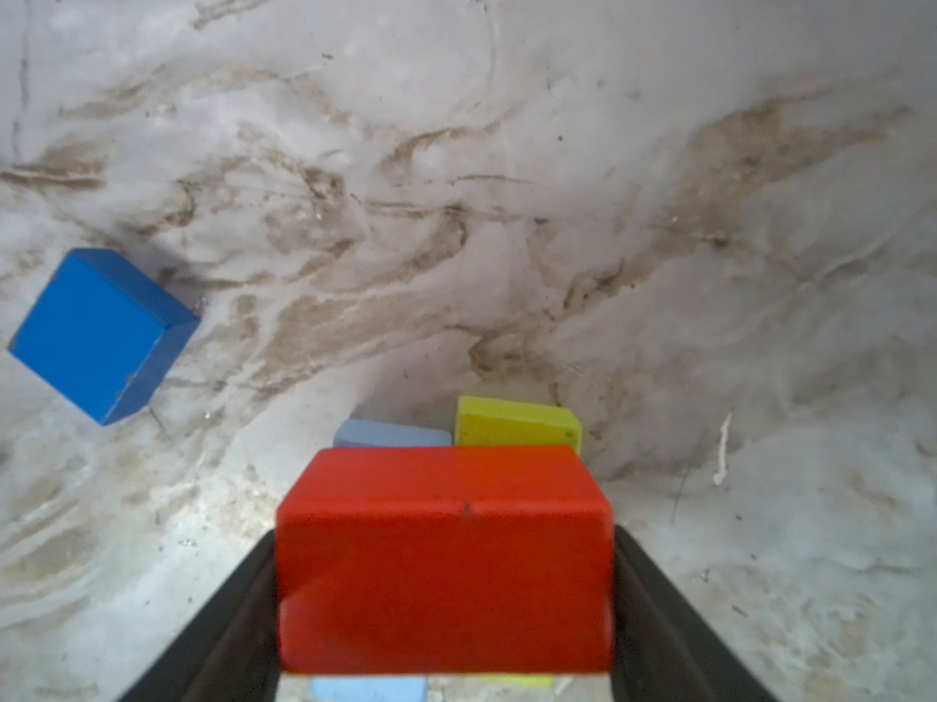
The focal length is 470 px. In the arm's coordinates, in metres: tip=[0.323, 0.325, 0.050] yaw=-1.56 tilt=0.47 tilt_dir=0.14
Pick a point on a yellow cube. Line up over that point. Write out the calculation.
Yellow cube: pixel (490, 420)
Where the gripper would land: (440, 551)
Gap right in the image ≈ 0.011 m
Gap up in the image ≈ 0.020 m
Image right, in the arm's axes = (cos(yaw), sin(yaw)) = (cos(-1.56), sin(-1.56)) = (0.011, -1.000)
Image up, in the arm's axes = (-sin(yaw), cos(yaw)) = (1.000, 0.011)
Move = gap right * image right + gap up * image up = 0.011 * (0.011, -1.000) + 0.020 * (1.000, 0.011) = (0.020, -0.011) m
Goal = tip + move = (0.323, 0.325) + (0.020, -0.011) = (0.343, 0.314) m
Length of the move = sqrt(0.020^2 + (-0.011)^2) = 0.023 m
Lined up to begin with (within 0.02 m)? 0.023 >= 0.02, so no
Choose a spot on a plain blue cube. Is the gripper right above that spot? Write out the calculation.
Plain blue cube: pixel (104, 332)
Where the gripper would land: (440, 551)
Gap right in the image ≈ -0.082 m
Gap up in the image ≈ 0.040 m
Image right, in the arm's axes = (cos(yaw), sin(yaw)) = (cos(-1.56), sin(-1.56)) = (0.011, -1.000)
Image up, in the arm's axes = (-sin(yaw), cos(yaw)) = (1.000, 0.011)
Move = gap right * image right + gap up * image up = -0.082 * (0.011, -1.000) + 0.040 * (1.000, 0.011) = (0.039, 0.082) m
Goal = tip + move = (0.323, 0.325) + (0.039, 0.082) = (0.362, 0.407) m
Length of the move = sqrt(0.039^2 + 0.082^2) = 0.091 m
Lined up (within 0.02 m)? 0.091 >= 0.02, so no
